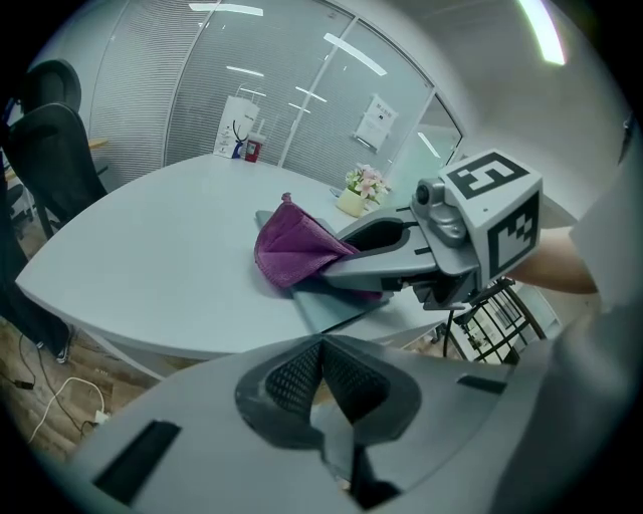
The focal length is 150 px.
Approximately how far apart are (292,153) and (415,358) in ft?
5.143

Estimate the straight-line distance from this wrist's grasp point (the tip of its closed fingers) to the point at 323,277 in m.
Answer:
0.054

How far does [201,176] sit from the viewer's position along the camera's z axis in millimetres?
300

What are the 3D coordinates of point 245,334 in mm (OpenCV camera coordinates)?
(-60, 60, 106)

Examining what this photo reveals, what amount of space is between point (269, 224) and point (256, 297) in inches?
2.92

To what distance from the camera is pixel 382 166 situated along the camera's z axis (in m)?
1.496

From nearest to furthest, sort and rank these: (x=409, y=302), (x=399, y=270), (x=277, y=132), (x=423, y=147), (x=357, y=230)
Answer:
(x=399, y=270)
(x=357, y=230)
(x=409, y=302)
(x=277, y=132)
(x=423, y=147)

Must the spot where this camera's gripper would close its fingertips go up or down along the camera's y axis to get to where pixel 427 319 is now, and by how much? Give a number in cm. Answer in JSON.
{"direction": "down", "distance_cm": 5.4}

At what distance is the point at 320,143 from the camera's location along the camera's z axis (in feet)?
3.956

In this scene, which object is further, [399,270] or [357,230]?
[357,230]

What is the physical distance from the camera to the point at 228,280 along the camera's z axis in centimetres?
13.6

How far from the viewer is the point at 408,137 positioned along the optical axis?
1315mm

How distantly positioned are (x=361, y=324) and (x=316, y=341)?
82mm

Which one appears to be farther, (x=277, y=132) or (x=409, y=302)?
(x=277, y=132)

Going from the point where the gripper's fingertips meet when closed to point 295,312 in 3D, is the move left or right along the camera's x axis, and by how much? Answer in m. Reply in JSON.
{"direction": "left", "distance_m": 0.032}

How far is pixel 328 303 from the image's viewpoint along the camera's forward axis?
15.7 cm

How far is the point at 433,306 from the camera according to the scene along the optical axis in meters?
0.154

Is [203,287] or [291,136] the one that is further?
[291,136]

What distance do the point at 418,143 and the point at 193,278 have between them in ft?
7.614

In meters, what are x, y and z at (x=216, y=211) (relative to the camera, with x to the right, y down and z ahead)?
(-0.171, -0.078, 0.213)

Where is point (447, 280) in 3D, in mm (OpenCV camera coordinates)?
(109, 19, 108)

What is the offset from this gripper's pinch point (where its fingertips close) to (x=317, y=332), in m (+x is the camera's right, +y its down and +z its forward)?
(-0.011, 0.013, 0.018)

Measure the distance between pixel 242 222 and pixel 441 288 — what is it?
0.270 m

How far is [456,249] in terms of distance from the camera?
0.298 ft

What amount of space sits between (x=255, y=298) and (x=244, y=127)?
82.5cm

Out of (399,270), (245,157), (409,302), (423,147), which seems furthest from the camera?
(423,147)

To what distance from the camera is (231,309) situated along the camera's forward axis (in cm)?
11.6
